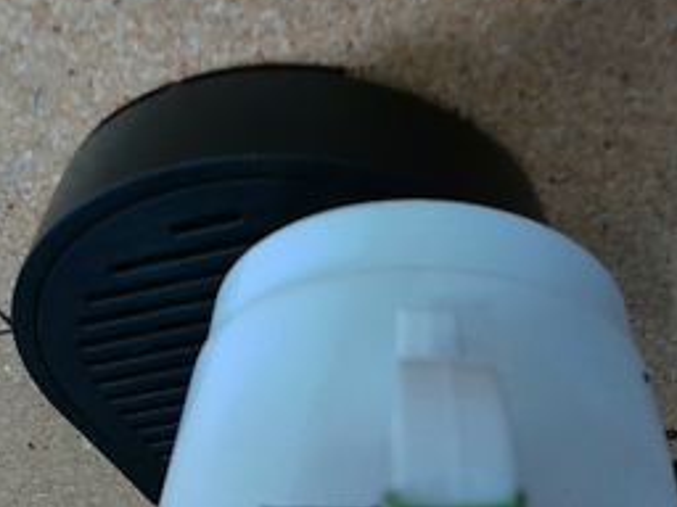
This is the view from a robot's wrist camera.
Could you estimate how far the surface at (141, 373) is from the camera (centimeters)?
Approximately 18.1 cm

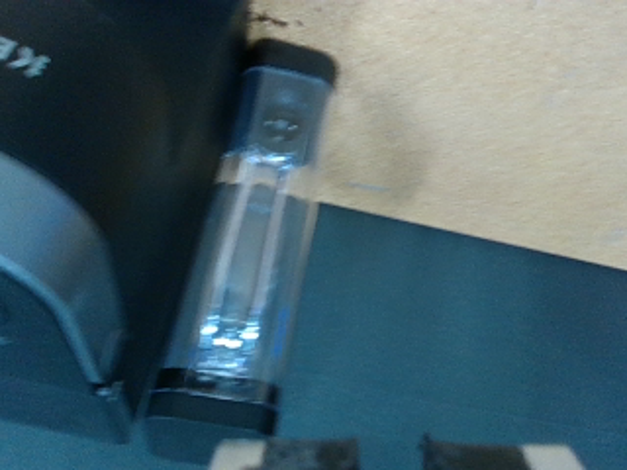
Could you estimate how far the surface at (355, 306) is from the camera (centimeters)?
Approximately 61.4 cm

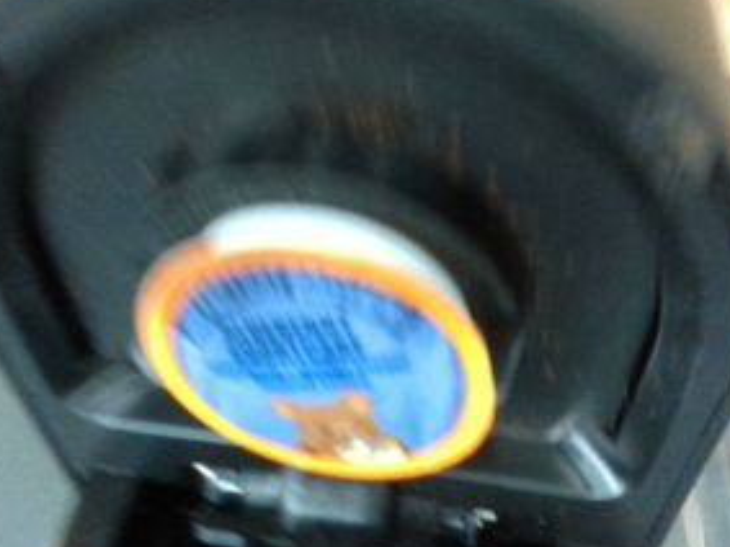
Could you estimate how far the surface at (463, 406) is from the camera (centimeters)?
Approximately 11.0 cm

